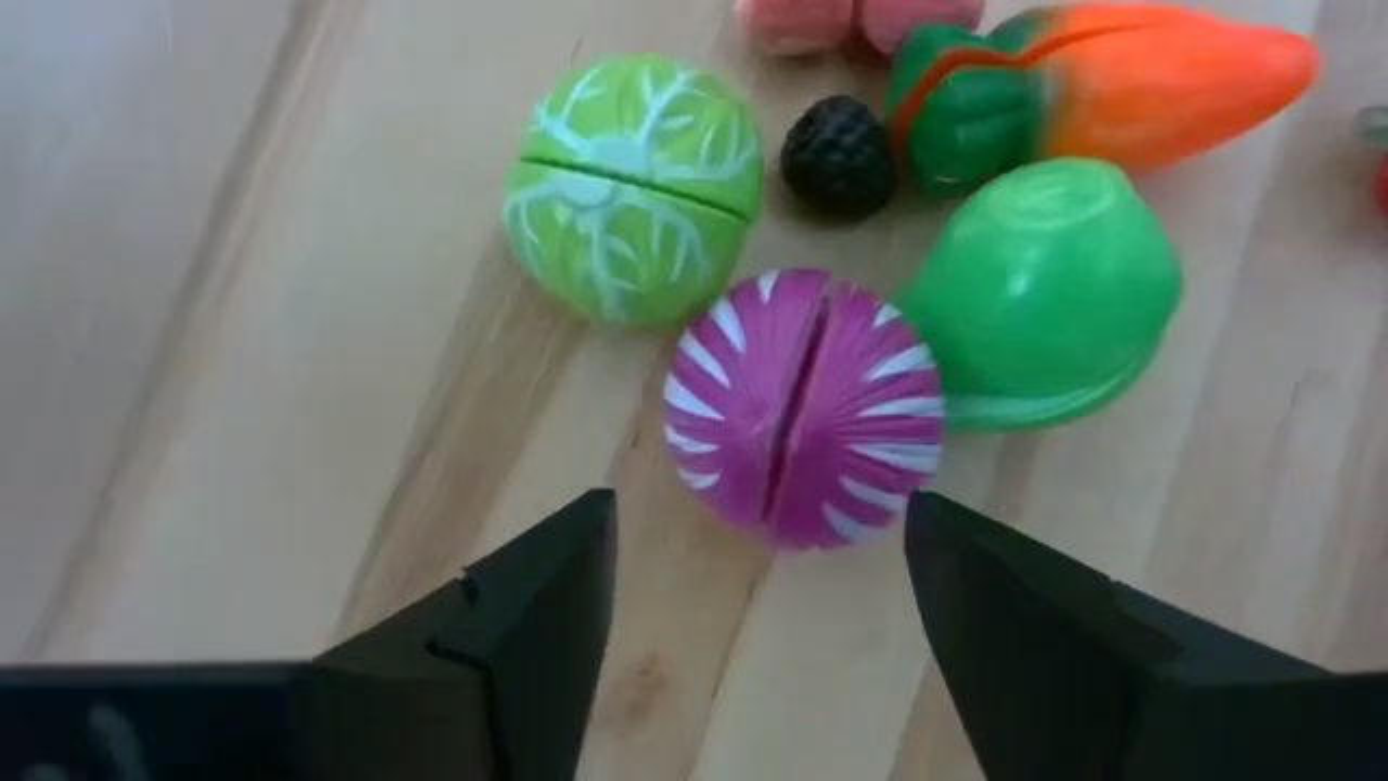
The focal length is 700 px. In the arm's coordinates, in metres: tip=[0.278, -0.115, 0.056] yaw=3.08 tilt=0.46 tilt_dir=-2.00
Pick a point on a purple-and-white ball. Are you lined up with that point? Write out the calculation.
Purple-and-white ball: pixel (805, 406)
Where the gripper would land: (739, 511)
Error right in the image: about 0.010 m
Error up in the image: about 0.019 m
Image right, in the arm's axes = (cos(yaw), sin(yaw)) = (cos(3.08), sin(3.08)) = (-0.998, 0.062)
Image up, in the arm's axes = (-sin(yaw), cos(yaw)) = (-0.062, -0.998)
Move = error right * image right + error up * image up = 0.010 * (-0.998, 0.062) + 0.019 * (-0.062, -0.998) = (-0.011, -0.018) m
New position = tip + move = (0.278, -0.115) + (-0.011, -0.018) = (0.267, -0.133) m
Length of the move = sqrt((-0.011)^2 + (-0.018)^2) = 0.021 m
Lined up (within 0.02 m)? 0.021 >= 0.02, so no
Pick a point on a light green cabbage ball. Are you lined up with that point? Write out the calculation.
Light green cabbage ball: pixel (630, 189)
Where the gripper would land: (739, 511)
Error right in the image: about -0.020 m
Error up in the image: about 0.056 m
Image right, in the arm's axes = (cos(yaw), sin(yaw)) = (cos(3.08), sin(3.08)) = (-0.998, 0.062)
Image up, in the arm's axes = (-sin(yaw), cos(yaw)) = (-0.062, -0.998)
Move = error right * image right + error up * image up = -0.020 * (-0.998, 0.062) + 0.056 * (-0.062, -0.998) = (0.016, -0.057) m
New position = tip + move = (0.278, -0.115) + (0.016, -0.057) = (0.294, -0.172) m
Length of the move = sqrt(0.016^2 + (-0.057)^2) = 0.059 m
Lined up (within 0.02 m)? 0.059 >= 0.02, so no
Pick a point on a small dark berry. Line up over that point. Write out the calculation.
Small dark berry: pixel (838, 157)
Where the gripper would land: (739, 511)
Error right in the image: about 0.025 m
Error up in the image: about 0.073 m
Image right, in the arm's axes = (cos(yaw), sin(yaw)) = (cos(3.08), sin(3.08)) = (-0.998, 0.062)
Image up, in the arm's axes = (-sin(yaw), cos(yaw)) = (-0.062, -0.998)
Move = error right * image right + error up * image up = 0.025 * (-0.998, 0.062) + 0.073 * (-0.062, -0.998) = (-0.029, -0.071) m
New position = tip + move = (0.278, -0.115) + (-0.029, -0.071) = (0.249, -0.186) m
Length of the move = sqrt((-0.029)^2 + (-0.071)^2) = 0.077 m
Lined up already (within 0.02 m)? 0.077 >= 0.02, so no
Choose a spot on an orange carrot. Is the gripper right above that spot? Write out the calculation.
Orange carrot: pixel (1131, 85)
Where the gripper would land: (739, 511)
Error right in the image: about 0.080 m
Error up in the image: about 0.084 m
Image right, in the arm's axes = (cos(yaw), sin(yaw)) = (cos(3.08), sin(3.08)) = (-0.998, 0.062)
Image up, in the arm's axes = (-sin(yaw), cos(yaw)) = (-0.062, -0.998)
Move = error right * image right + error up * image up = 0.080 * (-0.998, 0.062) + 0.084 * (-0.062, -0.998) = (-0.085, -0.079) m
New position = tip + move = (0.278, -0.115) + (-0.085, -0.079) = (0.193, -0.194) m
Length of the move = sqrt((-0.085)^2 + (-0.079)^2) = 0.116 m
Lined up (within 0.02 m)? 0.116 >= 0.02, so no
